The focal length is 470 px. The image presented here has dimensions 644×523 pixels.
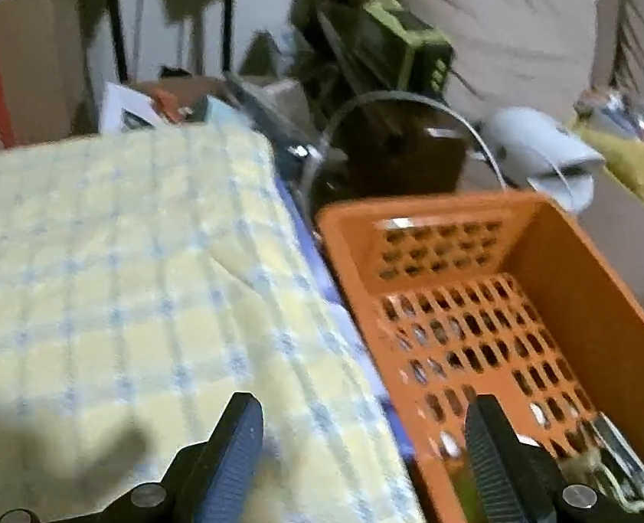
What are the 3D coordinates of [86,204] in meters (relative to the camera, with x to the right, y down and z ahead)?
(-0.170, -0.042, 0.309)

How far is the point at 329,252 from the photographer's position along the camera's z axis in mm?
337

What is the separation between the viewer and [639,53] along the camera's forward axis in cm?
93.2

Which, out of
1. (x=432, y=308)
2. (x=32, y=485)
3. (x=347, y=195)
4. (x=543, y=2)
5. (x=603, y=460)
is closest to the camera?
(x=32, y=485)

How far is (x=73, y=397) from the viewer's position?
8.09 inches

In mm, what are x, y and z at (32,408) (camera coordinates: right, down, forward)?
(-147, 71, 197)

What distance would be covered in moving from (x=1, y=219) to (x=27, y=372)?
0.14 metres

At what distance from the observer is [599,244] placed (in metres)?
0.66

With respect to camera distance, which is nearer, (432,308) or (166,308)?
(166,308)

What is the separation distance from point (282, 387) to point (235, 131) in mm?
251

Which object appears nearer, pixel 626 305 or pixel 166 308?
pixel 166 308

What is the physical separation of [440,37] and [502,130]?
30.4 cm

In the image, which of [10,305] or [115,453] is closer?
[115,453]

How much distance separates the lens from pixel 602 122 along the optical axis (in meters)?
0.83

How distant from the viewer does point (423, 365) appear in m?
0.36

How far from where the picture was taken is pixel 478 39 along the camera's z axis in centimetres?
78.1

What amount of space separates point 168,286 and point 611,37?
3.969 feet

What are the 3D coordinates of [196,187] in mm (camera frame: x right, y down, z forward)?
(-90, -53, 327)

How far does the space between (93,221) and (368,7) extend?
442 mm

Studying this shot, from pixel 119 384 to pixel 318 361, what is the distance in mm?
102

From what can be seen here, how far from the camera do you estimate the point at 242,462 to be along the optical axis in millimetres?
101

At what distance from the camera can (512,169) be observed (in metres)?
0.71

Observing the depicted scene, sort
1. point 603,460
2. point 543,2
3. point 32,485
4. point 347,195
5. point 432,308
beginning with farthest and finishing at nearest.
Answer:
point 543,2 → point 347,195 → point 432,308 → point 603,460 → point 32,485
